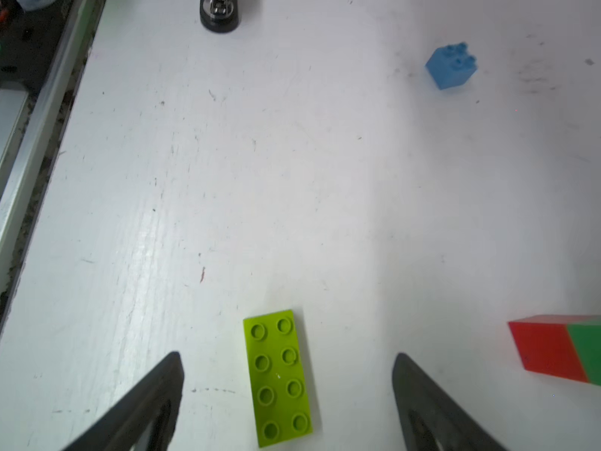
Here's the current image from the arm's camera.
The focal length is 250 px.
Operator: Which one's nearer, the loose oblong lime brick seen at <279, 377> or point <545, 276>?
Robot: The loose oblong lime brick seen at <279, 377> is closest.
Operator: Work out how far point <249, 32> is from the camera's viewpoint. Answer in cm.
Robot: Close to 25.3 centimeters.
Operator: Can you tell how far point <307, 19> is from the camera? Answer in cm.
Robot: Looks like 27.4 centimeters.
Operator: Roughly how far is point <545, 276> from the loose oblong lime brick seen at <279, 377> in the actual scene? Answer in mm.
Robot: About 237 millimeters, straight-line.
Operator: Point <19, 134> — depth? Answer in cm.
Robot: I'd say 18.0 centimeters.
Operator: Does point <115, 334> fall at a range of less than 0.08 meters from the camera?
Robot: nope
